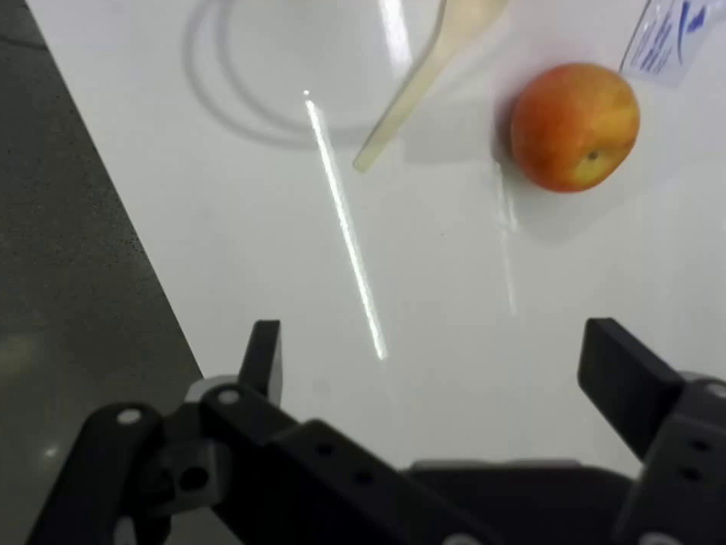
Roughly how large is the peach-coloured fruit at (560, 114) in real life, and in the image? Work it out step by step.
Actual size ≈ 7.6 cm
Edge pixels: (528, 82), (615, 169)
Size in the image = sqrt((615 - 528)^2 + (169 - 82)^2) = 123 px
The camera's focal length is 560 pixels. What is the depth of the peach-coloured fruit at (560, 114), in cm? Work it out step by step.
Distance from the camera = focal length * actual size / size in the image = 560 * 7.6 / 123 = 34.6 cm
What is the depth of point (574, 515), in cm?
8.5
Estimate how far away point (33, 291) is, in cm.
134.8
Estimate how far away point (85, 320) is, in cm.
140.6
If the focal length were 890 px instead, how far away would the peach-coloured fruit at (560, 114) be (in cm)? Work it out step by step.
Distance from the camera = focal length * actual size / size in the image = 890 * 7.6 / 123 = 55.0 cm
